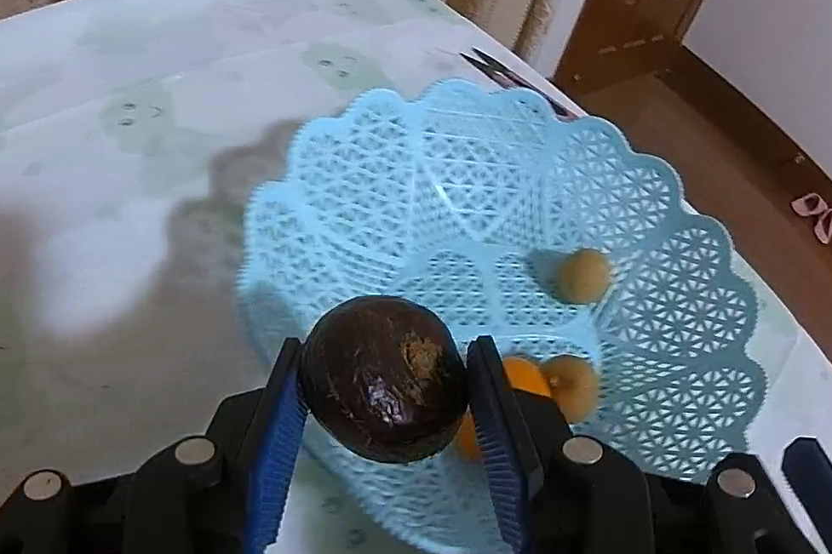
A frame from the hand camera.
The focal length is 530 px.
* **object width the dark brown round fruit at (381,368):** 1.3 inches.
* **greater camera distance (the dark brown round fruit at (381,368), the blue basket):** The blue basket.
